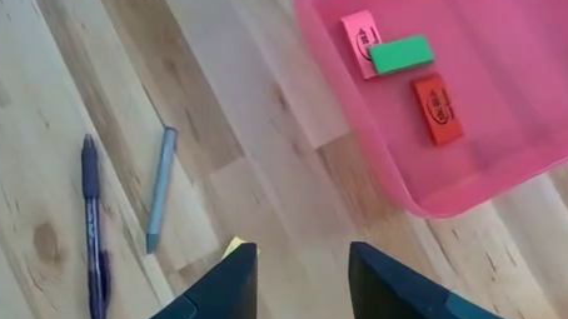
In the real world, the longest dimension of the red eraser at 446,131 is about 4.8 cm.
To grasp the red eraser at 446,131, the gripper must open about 2.1 cm.
The red eraser at 446,131 lies at roughly 27.8 cm from the camera.
